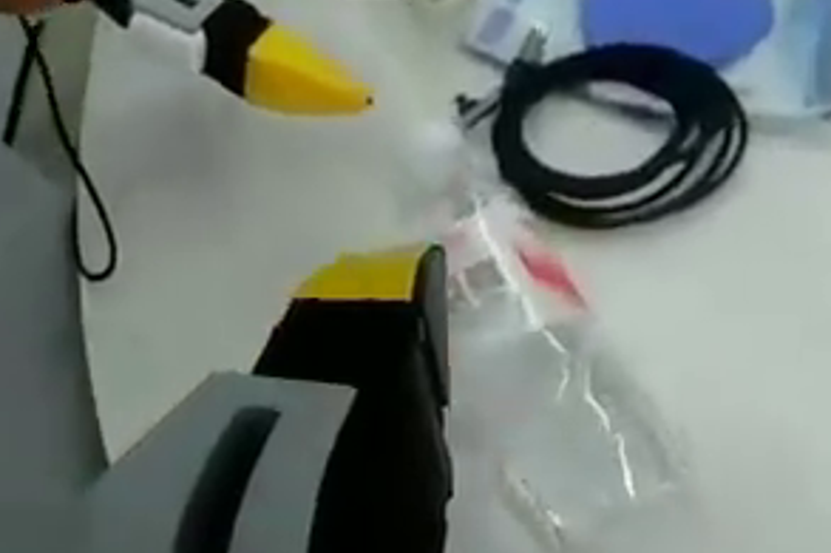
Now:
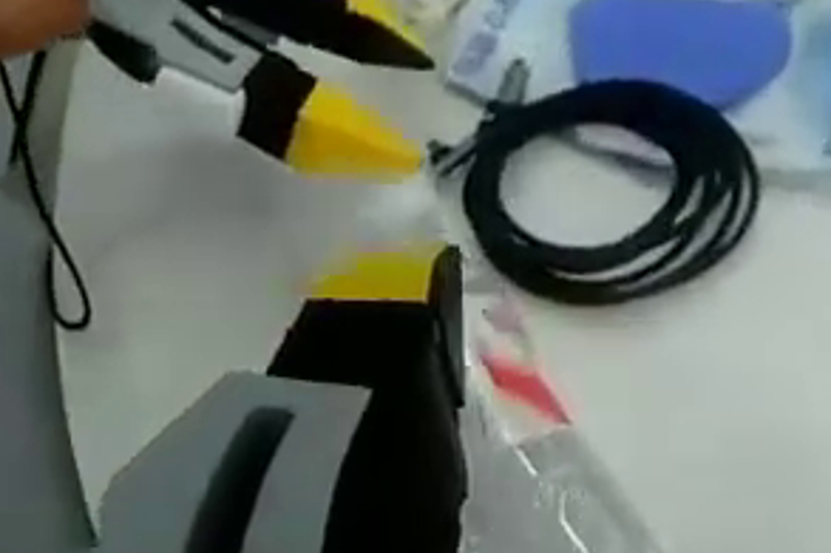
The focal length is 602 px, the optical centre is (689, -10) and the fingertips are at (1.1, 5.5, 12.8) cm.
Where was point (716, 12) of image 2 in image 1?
out of view
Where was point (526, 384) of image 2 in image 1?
[550, 271]
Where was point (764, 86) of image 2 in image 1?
[751, 47]
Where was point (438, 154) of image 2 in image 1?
[466, 107]
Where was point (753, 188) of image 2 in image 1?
[742, 132]
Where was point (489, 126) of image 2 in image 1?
[511, 83]
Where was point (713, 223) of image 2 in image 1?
[708, 158]
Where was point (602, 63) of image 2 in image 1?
[607, 30]
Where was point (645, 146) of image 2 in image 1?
[647, 97]
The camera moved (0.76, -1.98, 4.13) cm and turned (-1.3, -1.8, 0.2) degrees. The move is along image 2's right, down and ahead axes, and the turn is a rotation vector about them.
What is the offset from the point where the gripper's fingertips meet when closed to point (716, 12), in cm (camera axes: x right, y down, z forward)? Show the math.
Same point in image 1: out of view, so can't triangulate
Estimated depth ~ 29.5 cm
Right of the camera = (x - centre x) * depth / focal length = (716 - 689) * 29.5 / 602 = 1.3 cm
Down from the camera = (y - centre y) * depth / focal length = (12 - (-10)) * 29.5 / 602 = 1.1 cm
From the fingertips = (right, down, depth) - fingertips = (1.3, 1.1, 29.5) - (1.1, 5.5, 12.8) = (0.2, -4.4, 16.7) cm
Would the fingertips close on that exact spot? no
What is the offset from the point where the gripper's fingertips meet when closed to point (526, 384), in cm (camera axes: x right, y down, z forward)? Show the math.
Same point in image 1: (550, 271)
Lens distortion: too large to triangulate
Estimated depth ~ 13.3 cm
Right of the camera ~ -4.4 cm
Down from the camera ~ 10.7 cm
From the fingertips = (right, down, depth) - fingertips = (-4.4, 10.7, 13.3) - (1.1, 5.5, 12.8) = (-5.5, 5.2, 0.5) cm
Would the fingertips close on that exact spot? no
